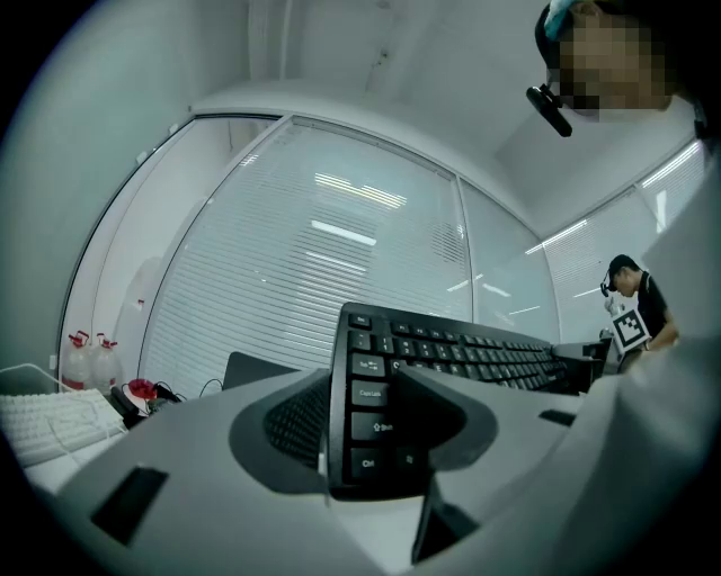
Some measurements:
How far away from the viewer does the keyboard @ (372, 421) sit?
9.5 cm
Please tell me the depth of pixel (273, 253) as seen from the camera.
50.4 cm
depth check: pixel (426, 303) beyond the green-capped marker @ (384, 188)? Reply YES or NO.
I can't answer that: there isn't a green-capped marker in the photo.
